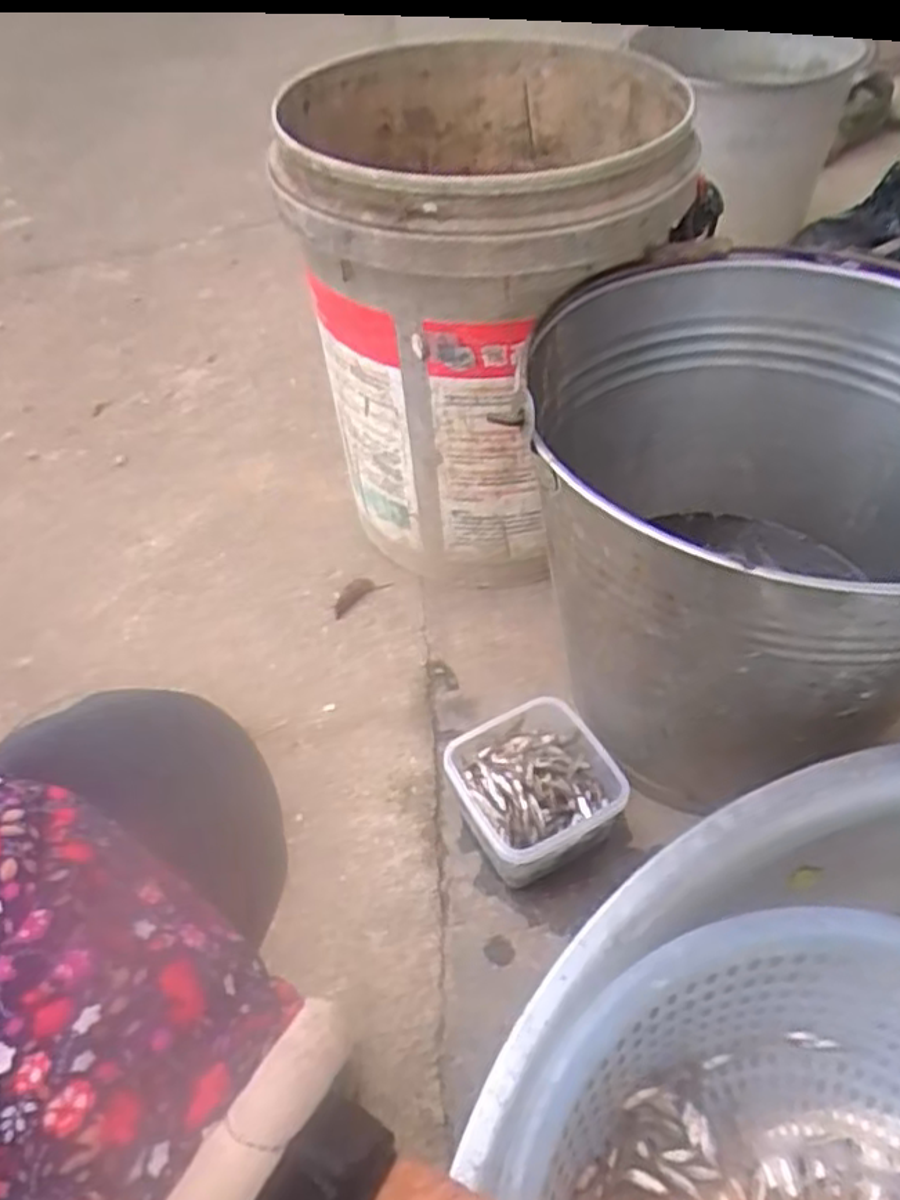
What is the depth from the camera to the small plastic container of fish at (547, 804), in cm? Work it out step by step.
Opposite edges: (495, 717), (578, 856)
Physical size across the line of sight ≈ 11.5 cm
Size in pixels = √((578 - 495)² + (856 - 717)²) = 162 px
Focal length ≈ 880 px
Depth = focal length × physical size / size in pixels = 880 × 11.5 / 162 = 62.5 cm
